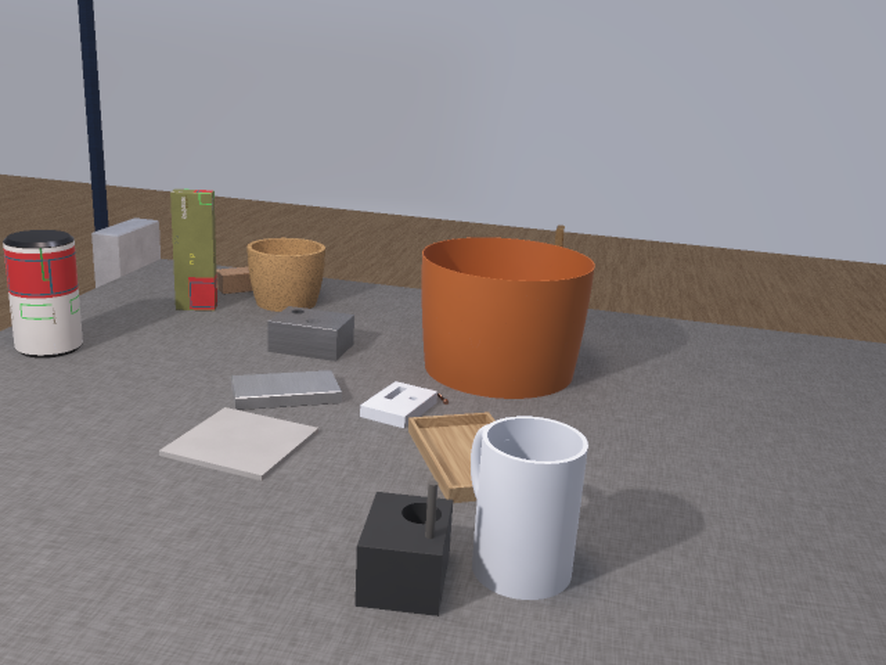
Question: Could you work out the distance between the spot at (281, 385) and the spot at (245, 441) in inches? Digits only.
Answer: 4.1

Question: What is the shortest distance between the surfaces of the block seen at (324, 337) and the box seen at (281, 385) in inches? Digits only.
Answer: 2.2

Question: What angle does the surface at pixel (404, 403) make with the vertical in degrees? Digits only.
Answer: 89

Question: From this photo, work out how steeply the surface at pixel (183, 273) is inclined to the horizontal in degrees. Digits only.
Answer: 90

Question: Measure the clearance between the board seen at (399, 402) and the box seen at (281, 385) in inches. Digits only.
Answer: 1.2

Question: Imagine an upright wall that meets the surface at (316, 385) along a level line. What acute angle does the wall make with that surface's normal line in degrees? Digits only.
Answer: 1

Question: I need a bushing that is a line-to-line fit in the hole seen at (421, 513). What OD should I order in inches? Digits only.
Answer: 1.0

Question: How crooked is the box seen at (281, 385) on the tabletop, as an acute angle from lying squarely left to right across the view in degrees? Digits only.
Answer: 17

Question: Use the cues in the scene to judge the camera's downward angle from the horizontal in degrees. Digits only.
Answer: 19

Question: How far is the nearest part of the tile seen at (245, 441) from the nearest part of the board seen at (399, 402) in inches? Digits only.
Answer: 2.0

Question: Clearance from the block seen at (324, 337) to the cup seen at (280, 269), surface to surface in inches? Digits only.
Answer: 3.0

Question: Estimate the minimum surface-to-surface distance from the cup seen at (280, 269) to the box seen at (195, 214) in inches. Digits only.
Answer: 1.5

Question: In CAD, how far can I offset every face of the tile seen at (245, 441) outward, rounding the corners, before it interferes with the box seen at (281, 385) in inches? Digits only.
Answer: 0.3

